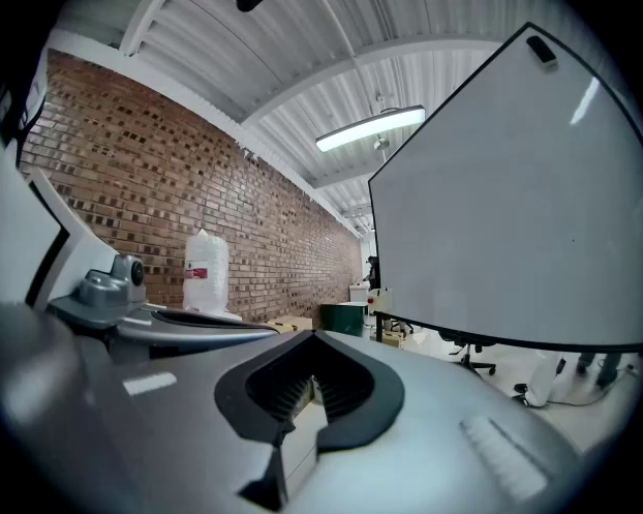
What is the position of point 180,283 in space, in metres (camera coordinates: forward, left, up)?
(0.832, 0.955, -0.185)

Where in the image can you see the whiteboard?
(516, 216)

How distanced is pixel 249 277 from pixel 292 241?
2.654ft

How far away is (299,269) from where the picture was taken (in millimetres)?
2110

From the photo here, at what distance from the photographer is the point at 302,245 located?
2237 millimetres

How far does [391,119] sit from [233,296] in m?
2.21

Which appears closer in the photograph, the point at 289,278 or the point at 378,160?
the point at 289,278

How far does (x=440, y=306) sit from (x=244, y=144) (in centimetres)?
210.7

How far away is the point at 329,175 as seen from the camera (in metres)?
2.71

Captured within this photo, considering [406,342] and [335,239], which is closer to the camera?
[406,342]

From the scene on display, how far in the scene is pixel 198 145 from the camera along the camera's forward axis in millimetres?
926

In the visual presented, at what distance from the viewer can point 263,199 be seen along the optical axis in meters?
1.61

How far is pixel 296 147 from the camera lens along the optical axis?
2.00 meters

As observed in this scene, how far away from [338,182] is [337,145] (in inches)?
44.37

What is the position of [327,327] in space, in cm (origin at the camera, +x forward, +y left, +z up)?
(242.3, -9.5, -115.0)

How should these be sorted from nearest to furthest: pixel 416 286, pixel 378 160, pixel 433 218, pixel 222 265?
pixel 433 218 < pixel 416 286 < pixel 222 265 < pixel 378 160

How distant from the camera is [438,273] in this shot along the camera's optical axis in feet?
1.77

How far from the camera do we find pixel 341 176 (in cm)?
261.0
